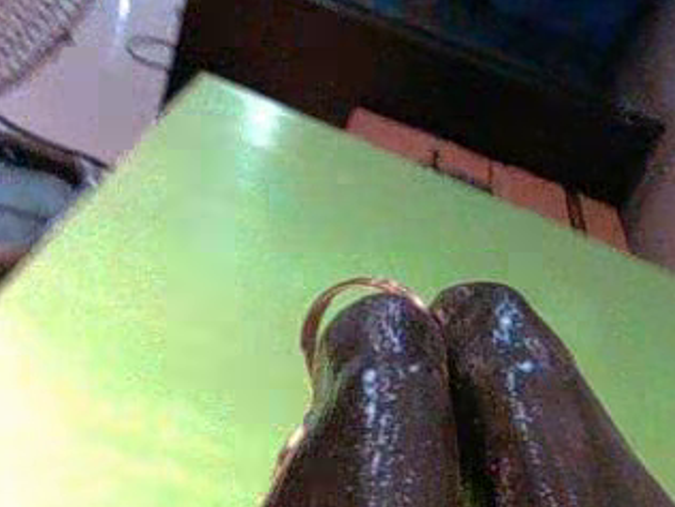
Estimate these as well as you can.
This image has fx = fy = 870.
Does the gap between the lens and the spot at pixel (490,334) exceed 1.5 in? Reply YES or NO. YES.
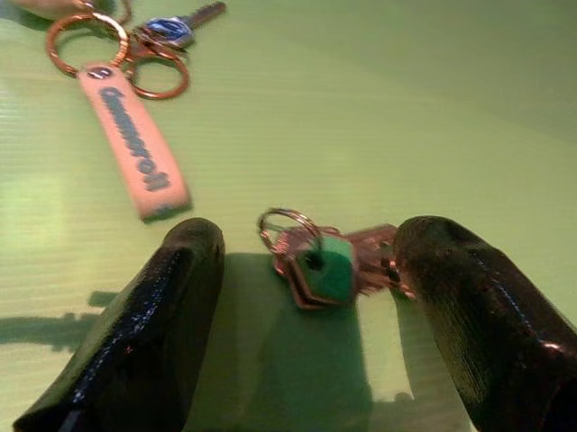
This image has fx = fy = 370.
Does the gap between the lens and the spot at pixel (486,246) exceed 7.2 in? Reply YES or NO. NO.
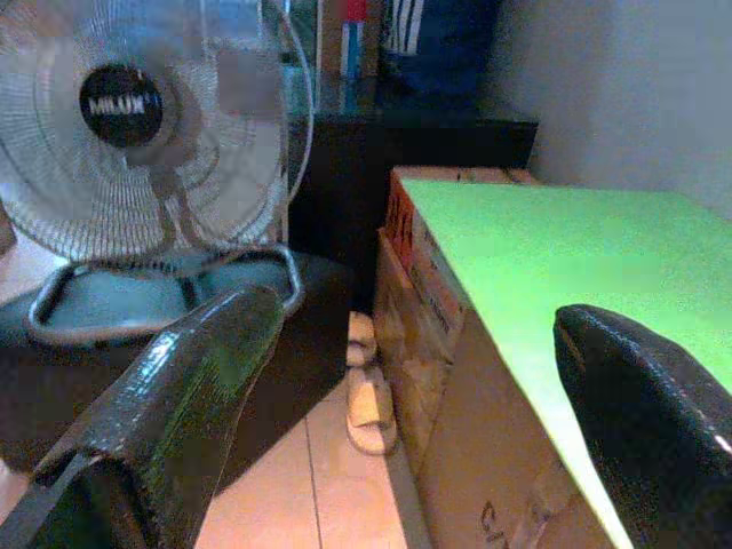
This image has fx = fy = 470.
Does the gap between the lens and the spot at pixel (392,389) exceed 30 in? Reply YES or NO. YES.
